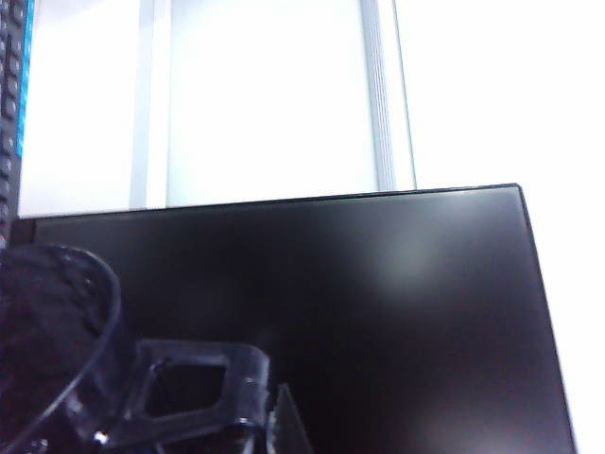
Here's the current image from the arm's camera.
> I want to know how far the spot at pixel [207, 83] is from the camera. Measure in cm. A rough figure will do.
Close to 51 centimeters.
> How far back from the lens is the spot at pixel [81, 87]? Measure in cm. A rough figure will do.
Looks like 50 centimeters.
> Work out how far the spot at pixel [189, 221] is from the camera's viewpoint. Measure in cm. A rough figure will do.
27 centimeters, roughly.
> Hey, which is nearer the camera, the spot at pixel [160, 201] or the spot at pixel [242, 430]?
The spot at pixel [242, 430] is the nearer one.
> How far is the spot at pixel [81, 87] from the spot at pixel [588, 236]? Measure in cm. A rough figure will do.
Looks like 57 centimeters.
